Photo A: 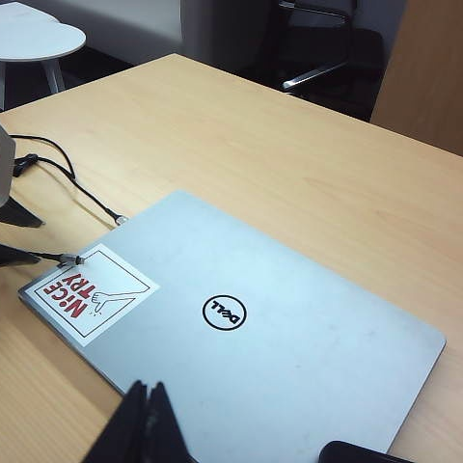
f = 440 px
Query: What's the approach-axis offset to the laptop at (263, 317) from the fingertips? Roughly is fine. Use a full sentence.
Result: Moving straight along its axis, the tool tip reaches the level of the laptop at (263, 317) after 24cm.
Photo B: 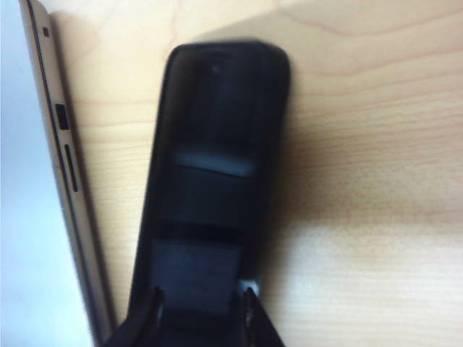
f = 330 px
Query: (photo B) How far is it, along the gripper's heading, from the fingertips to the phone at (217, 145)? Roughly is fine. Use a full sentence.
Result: Only counting the approach direction, the phone at (217, 145) is forward of the fingertip plane by 6cm.
